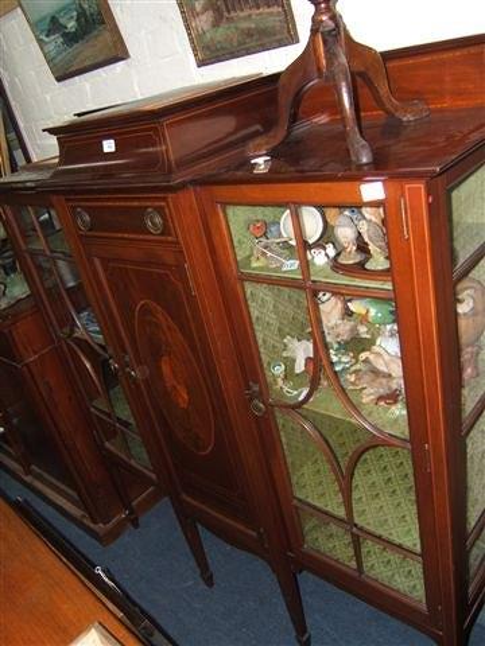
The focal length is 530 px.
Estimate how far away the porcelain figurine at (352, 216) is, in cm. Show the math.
Edge pixels: (341, 209), (359, 226)
Physical size: about 4.8 cm
Apparent size = sqrt((359 - 341)^2 + (226 - 209)^2) = 25 px
Depth = focal length * physical size / apparent size = 530 * 4.8 / 25 = 101.8 cm
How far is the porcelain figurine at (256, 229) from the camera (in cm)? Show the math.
Edge pixels: (257, 219), (257, 239)
Physical size: about 4.2 cm
Apparent size = 239 - 219 = 20 px
Depth = focal length * physical size / apparent size = 530 * 4.2 / 20 = 111.3 cm
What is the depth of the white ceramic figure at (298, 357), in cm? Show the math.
Edge pixels: (296, 337), (296, 374)
Physical size: about 8.5 cm
Apparent size = 374 - 337 = 37 px
Depth = focal length * physical size / apparent size = 530 * 8.5 / 37 = 121.8 cm
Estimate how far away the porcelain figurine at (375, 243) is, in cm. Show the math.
Edge pixels: (364, 215), (375, 271)
Physical size: about 10.2 cm
Apparent size = sqrt((375 - 364)^2 + (271 - 215)^2) = 57 px
Depth = focal length * physical size / apparent size = 530 * 10.2 / 57 = 94.8 cm
